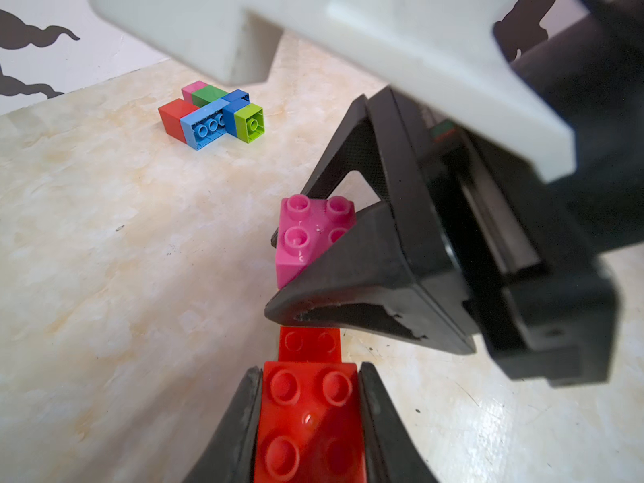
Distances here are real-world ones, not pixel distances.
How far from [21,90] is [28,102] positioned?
0.015 m

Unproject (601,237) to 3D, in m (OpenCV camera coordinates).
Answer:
(0.067, -0.001, 0.070)

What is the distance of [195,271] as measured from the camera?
8.67 inches

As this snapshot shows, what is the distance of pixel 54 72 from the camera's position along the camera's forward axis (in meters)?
0.377

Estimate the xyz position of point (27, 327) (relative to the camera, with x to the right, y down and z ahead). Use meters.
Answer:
(-0.210, 0.057, 0.180)

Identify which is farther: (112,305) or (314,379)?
(112,305)

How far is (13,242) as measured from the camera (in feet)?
0.712

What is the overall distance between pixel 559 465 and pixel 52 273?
37.1cm

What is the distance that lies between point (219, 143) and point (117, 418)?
27.4cm

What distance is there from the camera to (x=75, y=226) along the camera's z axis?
0.768 feet

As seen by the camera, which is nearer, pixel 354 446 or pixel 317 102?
pixel 354 446

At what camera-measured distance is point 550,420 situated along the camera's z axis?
0.612 ft

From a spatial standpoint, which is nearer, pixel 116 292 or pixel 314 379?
pixel 314 379

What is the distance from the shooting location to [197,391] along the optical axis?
0.171 m

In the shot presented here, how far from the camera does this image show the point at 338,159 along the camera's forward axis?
0.110 meters

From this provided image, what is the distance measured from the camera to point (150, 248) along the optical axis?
0.229 meters

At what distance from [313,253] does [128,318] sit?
175mm
